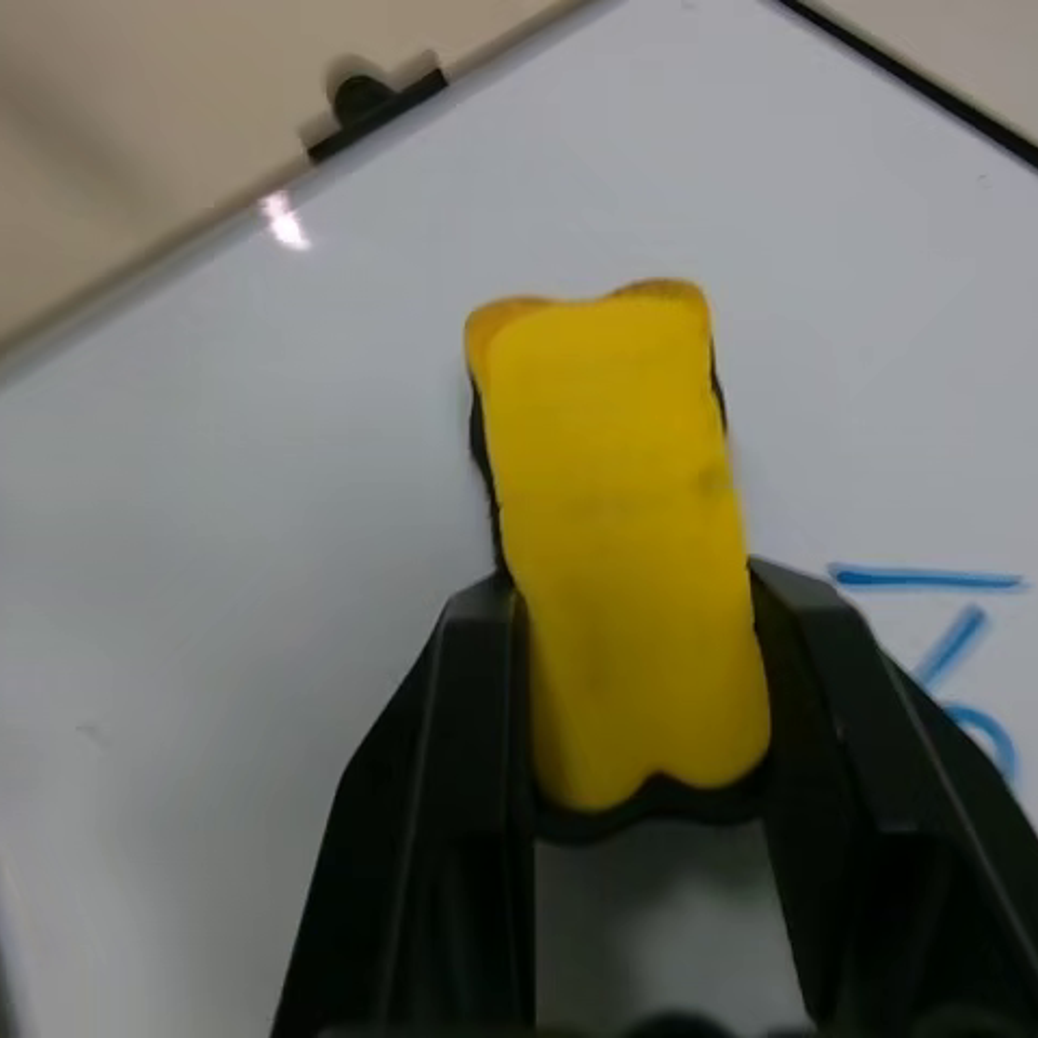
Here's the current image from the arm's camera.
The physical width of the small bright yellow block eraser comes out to 1.0 inches.
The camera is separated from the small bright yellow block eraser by 3.6 inches.
